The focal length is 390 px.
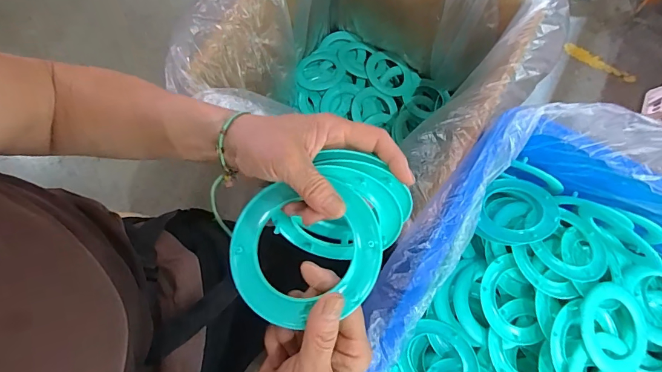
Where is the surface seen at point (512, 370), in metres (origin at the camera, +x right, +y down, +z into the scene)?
(0.222, 0.226, 0.476)

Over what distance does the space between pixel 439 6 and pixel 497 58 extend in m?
0.14

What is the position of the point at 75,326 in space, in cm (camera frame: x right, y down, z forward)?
(-13.8, 7.6, 21.2)

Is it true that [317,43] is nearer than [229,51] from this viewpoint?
No

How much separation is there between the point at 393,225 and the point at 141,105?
222mm

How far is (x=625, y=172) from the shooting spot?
43.6cm

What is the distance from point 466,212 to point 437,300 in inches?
5.93

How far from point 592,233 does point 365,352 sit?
1.367 feet

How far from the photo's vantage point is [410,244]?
1.418 ft

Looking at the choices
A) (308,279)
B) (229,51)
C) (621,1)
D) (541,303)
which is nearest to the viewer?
(308,279)

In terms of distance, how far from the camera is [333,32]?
0.90 m

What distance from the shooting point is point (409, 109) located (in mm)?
818

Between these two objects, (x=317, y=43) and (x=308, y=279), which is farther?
(x=317, y=43)

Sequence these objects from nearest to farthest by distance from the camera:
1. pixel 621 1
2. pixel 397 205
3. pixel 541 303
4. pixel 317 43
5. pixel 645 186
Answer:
pixel 397 205 → pixel 645 186 → pixel 541 303 → pixel 317 43 → pixel 621 1

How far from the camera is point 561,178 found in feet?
1.66

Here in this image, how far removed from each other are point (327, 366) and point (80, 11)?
1474 mm

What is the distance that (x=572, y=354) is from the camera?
1.526 feet

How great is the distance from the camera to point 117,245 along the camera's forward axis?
35.4cm

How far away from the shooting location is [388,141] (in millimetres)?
286

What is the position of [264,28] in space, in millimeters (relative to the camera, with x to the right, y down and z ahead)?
(-100, -236, 580)

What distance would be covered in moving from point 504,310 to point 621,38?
3.825 ft

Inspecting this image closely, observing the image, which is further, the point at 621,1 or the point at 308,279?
the point at 621,1

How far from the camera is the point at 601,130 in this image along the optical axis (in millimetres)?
439
